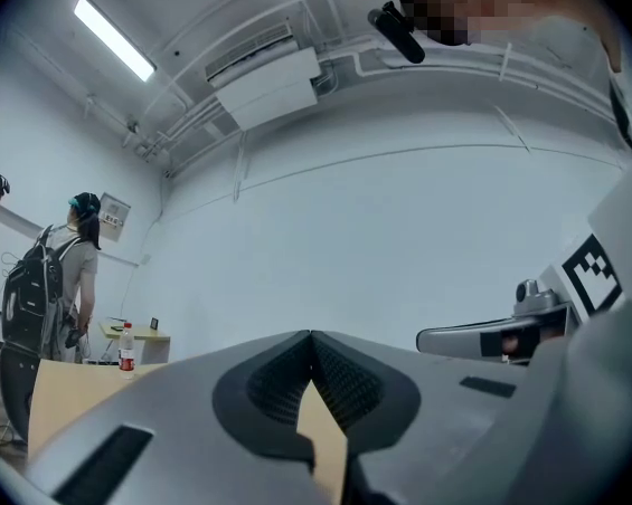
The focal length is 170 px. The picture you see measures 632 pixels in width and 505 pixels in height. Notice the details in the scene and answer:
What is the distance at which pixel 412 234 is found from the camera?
2.907ft

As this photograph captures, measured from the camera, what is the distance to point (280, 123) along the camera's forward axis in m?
1.74

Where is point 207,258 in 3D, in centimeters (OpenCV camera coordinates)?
(-97.5, 6.0, 135.8)

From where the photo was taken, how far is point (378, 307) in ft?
2.72

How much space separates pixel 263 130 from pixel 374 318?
2.36m

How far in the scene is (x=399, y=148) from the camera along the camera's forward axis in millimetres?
1086

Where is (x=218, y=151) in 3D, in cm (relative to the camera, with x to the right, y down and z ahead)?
(-137.4, -144.2, 196.3)

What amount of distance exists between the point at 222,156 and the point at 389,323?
2.62 m

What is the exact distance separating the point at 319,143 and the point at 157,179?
2.77 metres

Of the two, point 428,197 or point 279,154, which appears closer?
point 428,197

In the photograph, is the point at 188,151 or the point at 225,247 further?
the point at 188,151

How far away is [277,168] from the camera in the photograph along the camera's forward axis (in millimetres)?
1462

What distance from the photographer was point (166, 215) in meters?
2.02

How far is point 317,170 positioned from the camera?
1.26m

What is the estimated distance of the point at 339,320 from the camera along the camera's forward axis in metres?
0.87

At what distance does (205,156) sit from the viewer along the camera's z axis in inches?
79.41

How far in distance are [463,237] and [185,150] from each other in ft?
11.24

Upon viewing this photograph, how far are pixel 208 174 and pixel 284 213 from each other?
1560mm

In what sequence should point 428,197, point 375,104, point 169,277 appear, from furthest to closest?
point 169,277 → point 375,104 → point 428,197

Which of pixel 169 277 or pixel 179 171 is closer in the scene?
pixel 169 277

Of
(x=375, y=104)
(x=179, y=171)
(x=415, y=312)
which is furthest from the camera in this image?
(x=179, y=171)

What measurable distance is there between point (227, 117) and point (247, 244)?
1900 mm

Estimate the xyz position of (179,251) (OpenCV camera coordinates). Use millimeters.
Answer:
(-1517, 2, 1565)
